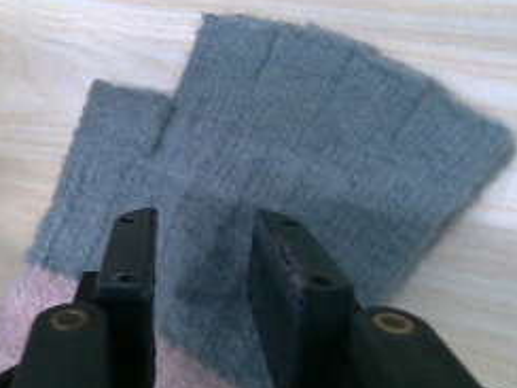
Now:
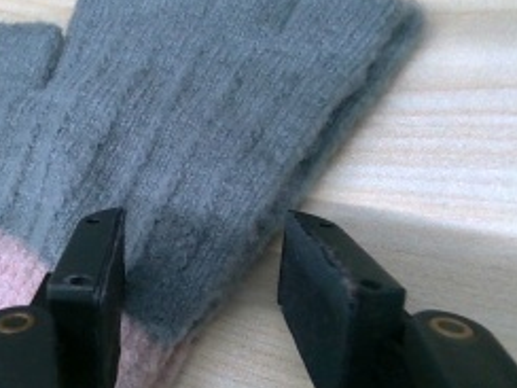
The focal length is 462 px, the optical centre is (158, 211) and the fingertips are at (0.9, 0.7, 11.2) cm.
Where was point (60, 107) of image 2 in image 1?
[175, 181]
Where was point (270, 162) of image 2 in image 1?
[384, 268]
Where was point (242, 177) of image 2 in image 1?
[357, 277]
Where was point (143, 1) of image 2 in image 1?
[255, 85]
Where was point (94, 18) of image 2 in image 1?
[205, 93]
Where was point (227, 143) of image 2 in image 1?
[344, 243]
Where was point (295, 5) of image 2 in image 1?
[407, 118]
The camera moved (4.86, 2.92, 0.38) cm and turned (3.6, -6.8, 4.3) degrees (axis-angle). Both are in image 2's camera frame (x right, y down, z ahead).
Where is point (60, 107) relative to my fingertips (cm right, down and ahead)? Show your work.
Match in image 1: (175, 181)
Lens distortion: small
Corrected for the turn = (175, 181) rotated by (-3.6, 6.8, -4.3) degrees = (229, 207)
Parallax in x = 229 − 60 = 169 px
Pixels from centre = 229 − 158 = 71 px
Depth = (focal length × move right − pixels from centre × move ahead) ÷ parallax = (462 × 4.86 − 71 × 0.38) ÷ 169 = (2245.32 − 26.98) ÷ 169 = 2218.34 ÷ 169 = 13.1 cm
Right of the camera = (x − centre x) × depth ÷ focal length = (60 − 158) × 13.1 ÷ 462 = -2.8 cm
Down from the camera = (y − centre y) × depth ÷ focal length = (107 − 211) × 13.1 ÷ 462 = -2.9 cm
Offset = (right, down, depth) − fingertips = (-2.8, -2.9, 13.1) − (0.9, 0.7, 11.2) = (-3.7, -3.6, 1.9) cm
Between the fingers? no
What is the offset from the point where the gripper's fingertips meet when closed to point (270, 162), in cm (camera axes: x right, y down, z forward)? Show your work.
Match in image 1: (384, 268)
Lens distortion: small
Corrected for the turn = (384, 268) rotated by (-3.6, 6.8, -4.3) degrees = (464, 282)
Parallax in x = 464 − 270 = 194 px
Pixels from centre = 464 − 158 = 306 px
Depth = (focal length × move right − pixels from centre × move ahead) ÷ parallax = (462 × 4.86 − 306 × 0.38) ÷ 194 = (2245.32 − 116.28) ÷ 194 = 2129.04 ÷ 194 = 11.0 cm
Right of the camera = (x − centre x) × depth ÷ focal length = (270 − 158) × 11.0 ÷ 462 = 2.7 cm
Down from the camera = (y − centre y) × depth ÷ focal length = (162 − 211) × 11.0 ÷ 462 = -1.2 cm
Offset = (right, down, depth) − fingertips = (2.7, -1.2, 11.0) − (0.9, 0.7, 11.2) = (1.8, -1.9, -0.2) cm
Between the fingers? no
